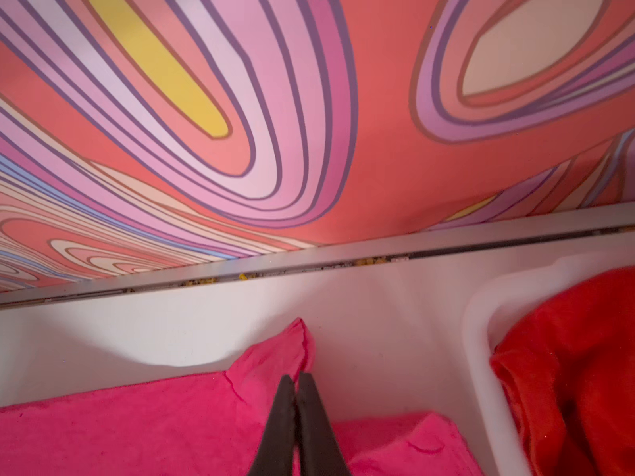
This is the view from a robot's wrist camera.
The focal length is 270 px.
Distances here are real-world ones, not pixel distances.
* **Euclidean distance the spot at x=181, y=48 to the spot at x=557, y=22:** 196 millimeters
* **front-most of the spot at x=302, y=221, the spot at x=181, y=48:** The spot at x=181, y=48
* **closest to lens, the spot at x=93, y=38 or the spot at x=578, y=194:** The spot at x=93, y=38
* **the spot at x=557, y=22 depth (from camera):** 144 millimeters
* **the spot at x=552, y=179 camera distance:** 249 millimeters
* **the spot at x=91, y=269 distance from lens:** 400 millimeters
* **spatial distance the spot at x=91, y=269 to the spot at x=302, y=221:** 365 millimeters
